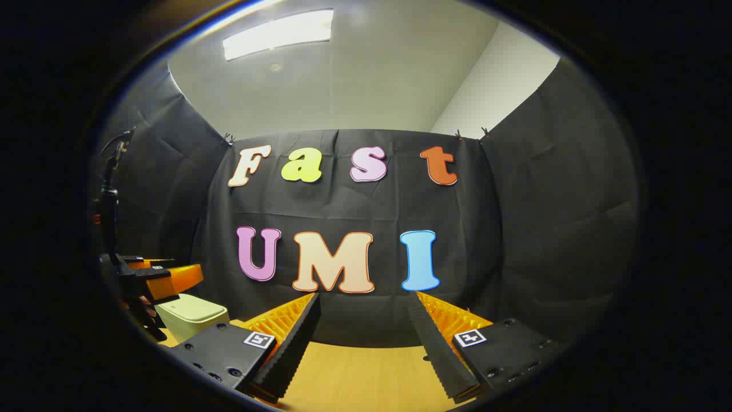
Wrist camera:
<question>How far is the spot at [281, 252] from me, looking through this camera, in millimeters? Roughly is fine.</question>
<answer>approx. 797mm</answer>
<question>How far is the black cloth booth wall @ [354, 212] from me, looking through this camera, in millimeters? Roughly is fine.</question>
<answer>approx. 842mm</answer>
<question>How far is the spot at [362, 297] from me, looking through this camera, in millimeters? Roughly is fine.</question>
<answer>approx. 714mm</answer>
